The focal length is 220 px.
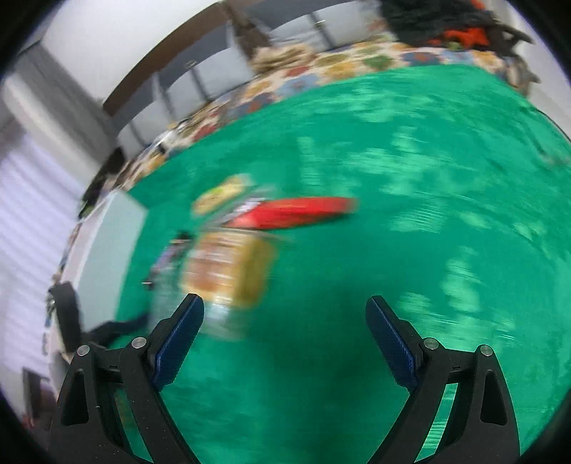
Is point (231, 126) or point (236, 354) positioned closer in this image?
point (236, 354)

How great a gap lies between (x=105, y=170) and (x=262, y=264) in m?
1.843

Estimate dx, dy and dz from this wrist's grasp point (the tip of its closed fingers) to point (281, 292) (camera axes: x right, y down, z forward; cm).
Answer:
(-0.3, 1.7, 7.2)

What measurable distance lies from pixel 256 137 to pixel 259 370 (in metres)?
0.373

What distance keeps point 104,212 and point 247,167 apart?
12.81 inches

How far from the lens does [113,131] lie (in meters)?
1.338

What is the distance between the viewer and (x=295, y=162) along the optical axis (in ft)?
0.955

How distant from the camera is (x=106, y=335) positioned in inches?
7.95

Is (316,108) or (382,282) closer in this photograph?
(382,282)

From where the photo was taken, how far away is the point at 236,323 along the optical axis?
20.5 centimetres

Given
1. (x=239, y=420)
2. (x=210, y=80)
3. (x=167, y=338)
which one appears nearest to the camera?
(x=167, y=338)

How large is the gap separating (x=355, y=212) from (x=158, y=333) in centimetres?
19.4

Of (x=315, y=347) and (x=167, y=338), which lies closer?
(x=167, y=338)

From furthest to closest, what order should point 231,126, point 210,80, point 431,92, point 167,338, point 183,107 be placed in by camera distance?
point 183,107 → point 210,80 → point 231,126 → point 431,92 → point 167,338

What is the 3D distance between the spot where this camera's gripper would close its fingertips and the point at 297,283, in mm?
72

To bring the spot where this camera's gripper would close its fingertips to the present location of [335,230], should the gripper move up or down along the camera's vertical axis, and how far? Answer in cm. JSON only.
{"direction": "up", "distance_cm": 4.2}

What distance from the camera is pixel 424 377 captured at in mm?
49

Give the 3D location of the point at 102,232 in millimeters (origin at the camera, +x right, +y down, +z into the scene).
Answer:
(-371, -7, 339)

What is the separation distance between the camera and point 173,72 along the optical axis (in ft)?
3.059

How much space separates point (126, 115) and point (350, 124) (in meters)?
1.662

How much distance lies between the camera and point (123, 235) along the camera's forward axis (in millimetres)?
389

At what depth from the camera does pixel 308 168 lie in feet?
0.895

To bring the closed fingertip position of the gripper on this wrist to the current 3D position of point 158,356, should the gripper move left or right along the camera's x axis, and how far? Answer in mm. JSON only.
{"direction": "left", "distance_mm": 46}

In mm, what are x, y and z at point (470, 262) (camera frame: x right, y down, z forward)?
(157, 23, 133)

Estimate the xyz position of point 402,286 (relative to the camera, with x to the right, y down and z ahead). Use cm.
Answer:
(9.6, 4.1, 15.5)

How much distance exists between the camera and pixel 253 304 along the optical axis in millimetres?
205

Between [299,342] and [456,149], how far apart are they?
0.894 feet
